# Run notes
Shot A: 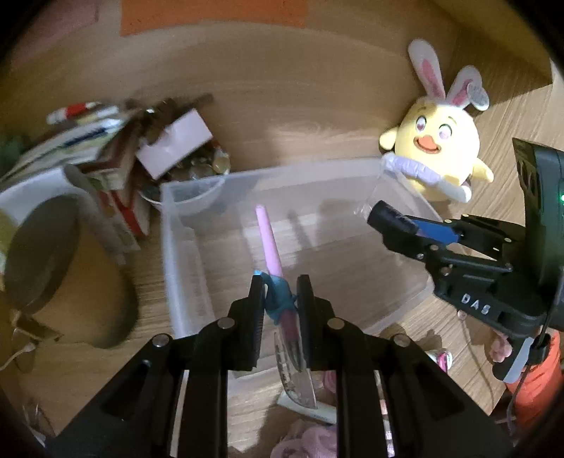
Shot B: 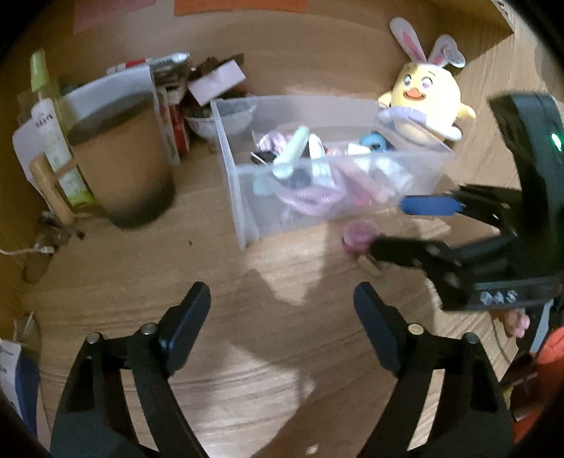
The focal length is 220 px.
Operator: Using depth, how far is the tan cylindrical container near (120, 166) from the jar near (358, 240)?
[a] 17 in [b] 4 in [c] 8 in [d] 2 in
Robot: c
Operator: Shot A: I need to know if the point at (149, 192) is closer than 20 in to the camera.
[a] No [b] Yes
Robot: b
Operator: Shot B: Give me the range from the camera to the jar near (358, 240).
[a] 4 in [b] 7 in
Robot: b
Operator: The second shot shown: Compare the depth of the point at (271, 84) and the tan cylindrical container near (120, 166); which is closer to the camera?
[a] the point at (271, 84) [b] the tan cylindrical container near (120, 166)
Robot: b
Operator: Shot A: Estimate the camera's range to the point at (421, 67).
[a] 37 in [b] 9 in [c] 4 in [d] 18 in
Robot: b
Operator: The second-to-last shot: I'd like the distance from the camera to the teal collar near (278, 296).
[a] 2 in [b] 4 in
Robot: b
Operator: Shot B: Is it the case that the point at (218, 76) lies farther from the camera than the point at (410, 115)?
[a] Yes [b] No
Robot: b
